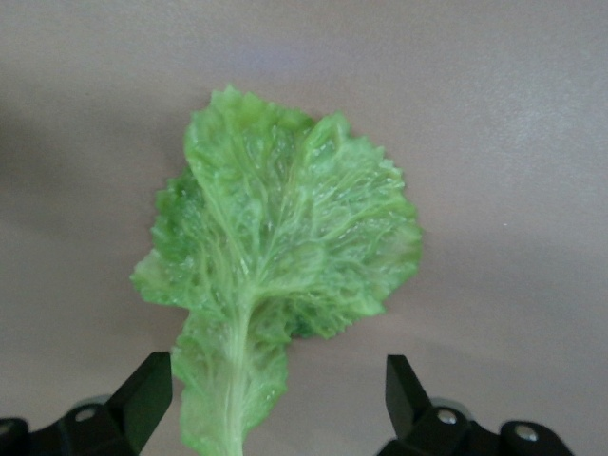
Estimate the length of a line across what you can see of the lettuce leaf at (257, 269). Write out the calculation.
Physical size ≈ 10.5 cm
Endpoints: (168, 182), (326, 337)
Apparent size = √((326 − 168)² + (337 − 182)²) = 221 px
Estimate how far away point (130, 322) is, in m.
0.188
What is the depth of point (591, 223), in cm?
16.8
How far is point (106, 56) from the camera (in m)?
0.153
